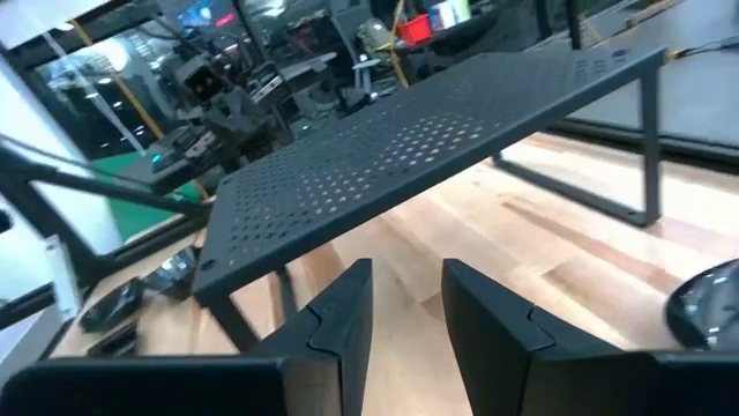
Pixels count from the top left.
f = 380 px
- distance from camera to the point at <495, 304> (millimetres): 75
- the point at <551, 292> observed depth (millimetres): 280
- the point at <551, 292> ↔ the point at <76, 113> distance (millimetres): 4325
